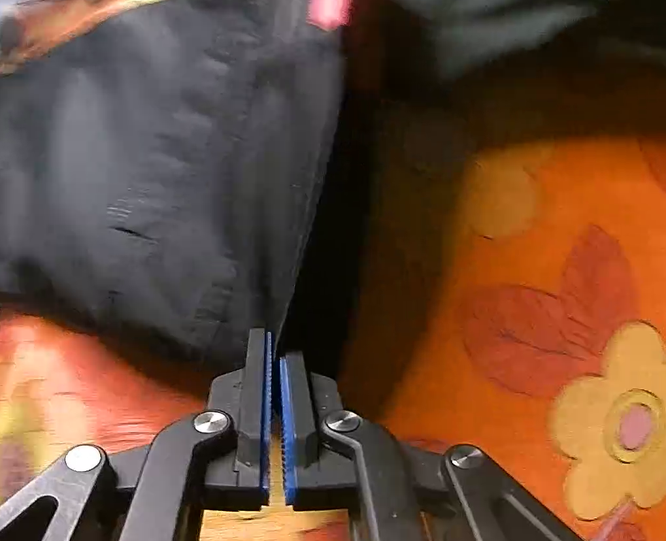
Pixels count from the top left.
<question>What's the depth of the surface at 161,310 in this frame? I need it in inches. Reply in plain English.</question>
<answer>Its depth is about 6.1 in.</answer>
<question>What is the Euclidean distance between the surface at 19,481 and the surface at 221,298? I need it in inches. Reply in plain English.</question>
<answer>6.9 in or so.</answer>
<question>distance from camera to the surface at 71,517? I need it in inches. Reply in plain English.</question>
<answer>Depth: 1.8 in.</answer>
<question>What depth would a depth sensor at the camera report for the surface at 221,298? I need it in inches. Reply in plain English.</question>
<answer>It's about 5.7 in away.</answer>
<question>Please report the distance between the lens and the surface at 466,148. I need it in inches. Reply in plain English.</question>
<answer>Roughly 5.7 in.</answer>
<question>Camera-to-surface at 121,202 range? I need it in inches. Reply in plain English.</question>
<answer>7.3 in from the camera.</answer>
